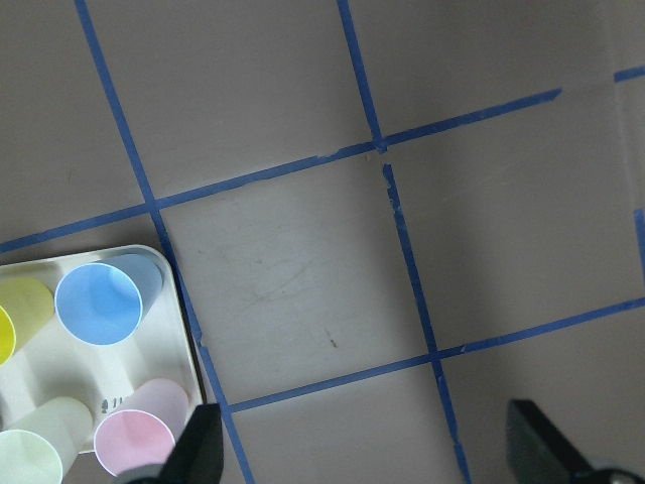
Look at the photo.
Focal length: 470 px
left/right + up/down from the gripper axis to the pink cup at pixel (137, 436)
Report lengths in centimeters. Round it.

left by 21 centimeters, then down by 17 centimeters

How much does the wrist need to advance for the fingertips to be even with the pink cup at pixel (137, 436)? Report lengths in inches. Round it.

roughly 12 inches

